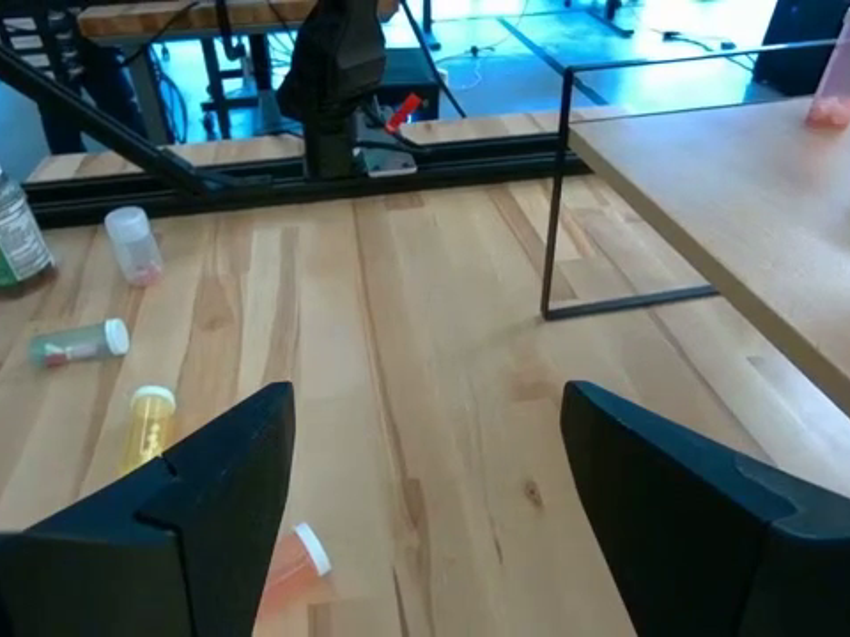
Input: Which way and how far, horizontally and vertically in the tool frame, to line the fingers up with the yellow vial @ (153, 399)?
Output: Left by 15.7 cm, down by 11.9 cm.
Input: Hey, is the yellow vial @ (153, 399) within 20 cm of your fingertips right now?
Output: Nope.
